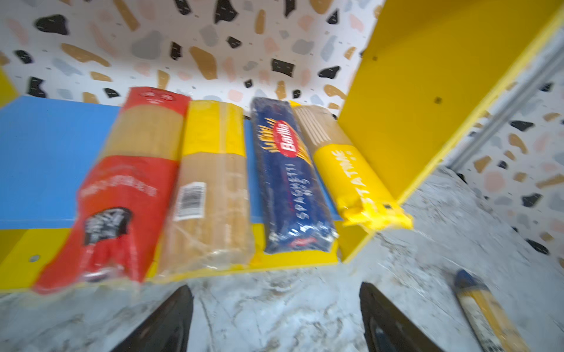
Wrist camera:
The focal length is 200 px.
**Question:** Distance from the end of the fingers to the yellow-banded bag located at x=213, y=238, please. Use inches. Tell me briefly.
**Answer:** Estimated at 3.3 inches.

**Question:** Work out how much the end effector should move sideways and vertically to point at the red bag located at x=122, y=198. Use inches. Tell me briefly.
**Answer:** I'd say 4.7 inches to the left and 0.4 inches up.

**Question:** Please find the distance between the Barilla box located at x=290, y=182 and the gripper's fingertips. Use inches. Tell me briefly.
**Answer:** About 4.7 inches from the Barilla box located at x=290, y=182.

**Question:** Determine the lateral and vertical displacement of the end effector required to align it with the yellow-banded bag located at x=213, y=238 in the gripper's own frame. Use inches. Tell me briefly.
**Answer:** Shift 2.0 inches to the left and 0.8 inches down.

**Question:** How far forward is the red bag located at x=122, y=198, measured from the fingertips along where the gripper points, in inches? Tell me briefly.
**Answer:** About 2.9 inches along the axis.

